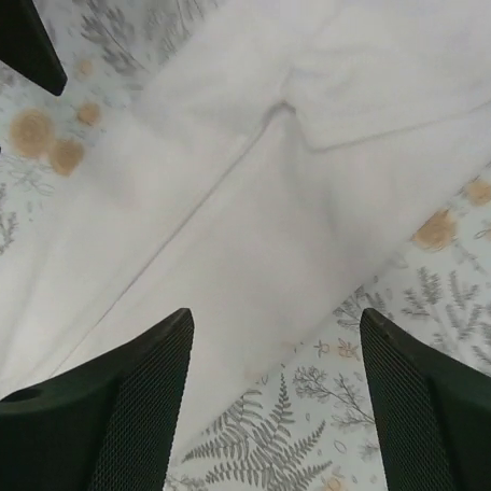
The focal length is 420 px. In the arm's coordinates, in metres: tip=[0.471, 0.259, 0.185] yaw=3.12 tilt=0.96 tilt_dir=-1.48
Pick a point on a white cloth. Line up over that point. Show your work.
White cloth: at (308, 129)
Going straight down, the gripper lands at: (309, 307)
Gap right in the picture ≈ 0.000 m
Gap up in the picture ≈ 0.123 m
Picture right, in the arm's axes = (cos(yaw), sin(yaw)) = (cos(3.12), sin(3.12)) = (-1.000, 0.022)
Picture up, in the arm's axes = (-sin(yaw), cos(yaw)) = (-0.022, -1.000)
Move = gap right × picture right + gap up × picture up = 0.000 × (-1.000, 0.022) + 0.123 × (-0.022, -1.000) = (-0.003, -0.123) m
New position = tip + move = (0.471, 0.259) + (-0.003, -0.123) = (0.468, 0.136) m
Distance to move = √((-0.003)² + (-0.123)²) = 0.123 m
Lined up before moving (within 0.02 m)? 0.123 ≥ 0.02, so no
